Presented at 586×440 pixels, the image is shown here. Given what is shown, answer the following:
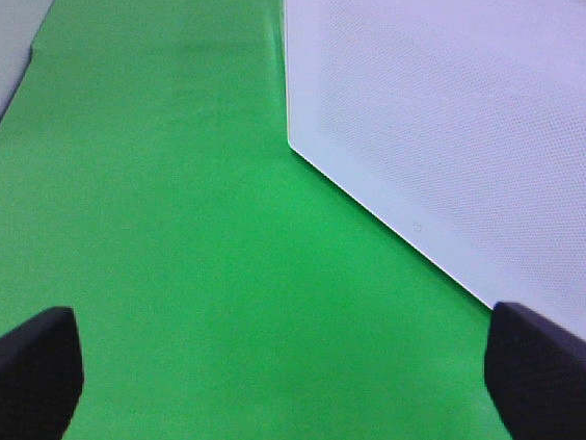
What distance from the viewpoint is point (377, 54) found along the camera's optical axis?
36.8 centimetres

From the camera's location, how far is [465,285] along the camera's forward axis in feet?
1.389

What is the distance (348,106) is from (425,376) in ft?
0.720

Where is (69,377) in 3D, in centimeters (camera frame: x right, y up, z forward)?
(-4.9, -3.5, 11.4)

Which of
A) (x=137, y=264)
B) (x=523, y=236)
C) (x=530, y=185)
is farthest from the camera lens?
(x=137, y=264)

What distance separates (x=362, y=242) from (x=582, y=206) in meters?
0.202

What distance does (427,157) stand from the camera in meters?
0.380

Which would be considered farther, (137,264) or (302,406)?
(137,264)

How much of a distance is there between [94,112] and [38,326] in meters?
0.547

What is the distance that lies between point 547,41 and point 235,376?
300 millimetres

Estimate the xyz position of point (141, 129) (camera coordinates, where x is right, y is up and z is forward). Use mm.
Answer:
(-171, 102, 578)

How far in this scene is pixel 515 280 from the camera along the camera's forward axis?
371 mm

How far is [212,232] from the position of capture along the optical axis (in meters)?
0.480

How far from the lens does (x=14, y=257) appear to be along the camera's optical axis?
0.465 metres

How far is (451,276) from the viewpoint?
433mm

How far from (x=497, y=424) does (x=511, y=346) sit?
29.5 cm

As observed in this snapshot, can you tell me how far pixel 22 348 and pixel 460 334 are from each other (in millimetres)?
368

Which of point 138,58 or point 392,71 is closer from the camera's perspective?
point 392,71

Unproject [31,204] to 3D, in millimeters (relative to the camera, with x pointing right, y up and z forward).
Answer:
(-258, 16, 507)

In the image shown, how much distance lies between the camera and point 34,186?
1.716 ft

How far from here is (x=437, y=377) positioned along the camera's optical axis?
1.274 ft

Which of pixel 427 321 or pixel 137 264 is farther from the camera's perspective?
pixel 137 264

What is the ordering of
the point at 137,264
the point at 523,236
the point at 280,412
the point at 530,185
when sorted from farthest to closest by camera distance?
the point at 137,264, the point at 280,412, the point at 523,236, the point at 530,185
